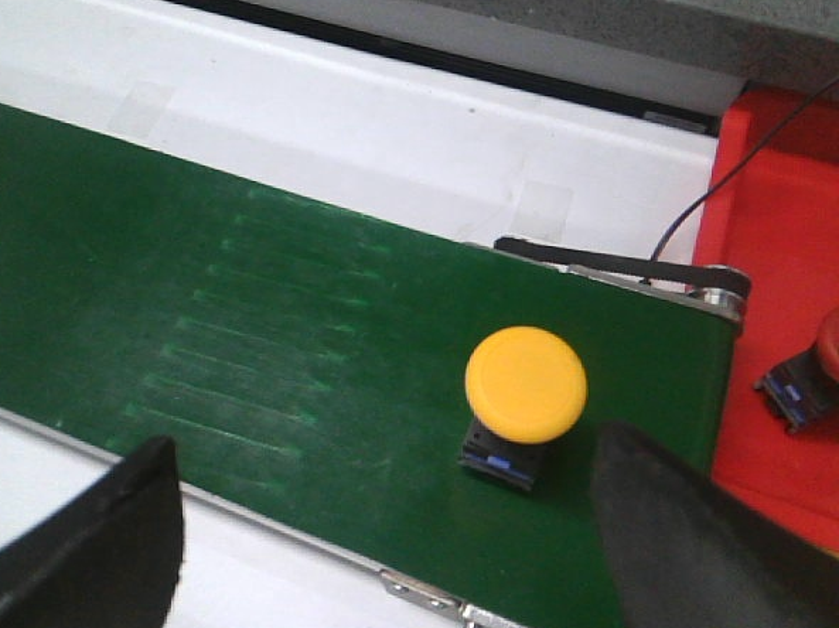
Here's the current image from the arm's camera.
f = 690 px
Does the red tray at pixel 771,224 have to move left or right to be centred horizontally in the picture? -> left
Which way must the red tray at pixel 771,224 move to reach the yellow button, left or right? -> left
With a forward move of 410 mm, do the fingertips end up beyond where they'd be level with the red tray at pixel 771,224? (yes/no) -> Yes
The yellow button won't move. To reach it, does the red tray at pixel 771,224 go up or down in the image? -> down
With the yellow button as the destination, does the red tray at pixel 771,224 travel closer to the camera or farther from the camera? -> closer
